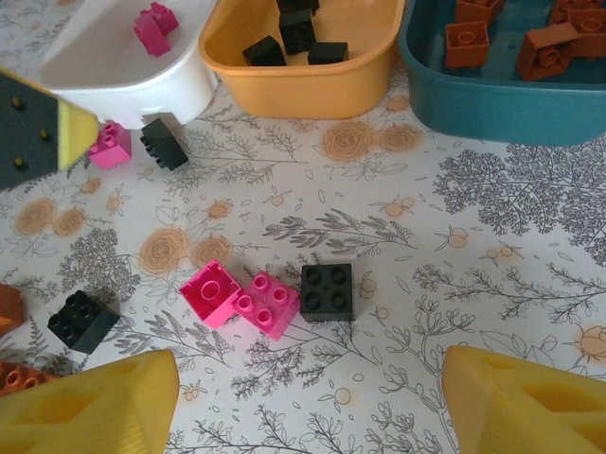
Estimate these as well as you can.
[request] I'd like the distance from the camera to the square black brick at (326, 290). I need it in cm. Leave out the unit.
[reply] 22.7
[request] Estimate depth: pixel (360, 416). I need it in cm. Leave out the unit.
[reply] 20.7
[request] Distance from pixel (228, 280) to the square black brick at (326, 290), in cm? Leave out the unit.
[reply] 6.6
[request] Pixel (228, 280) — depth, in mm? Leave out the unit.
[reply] 244
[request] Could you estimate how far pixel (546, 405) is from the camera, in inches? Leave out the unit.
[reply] 2.8
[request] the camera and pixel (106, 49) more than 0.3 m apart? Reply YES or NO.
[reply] YES.
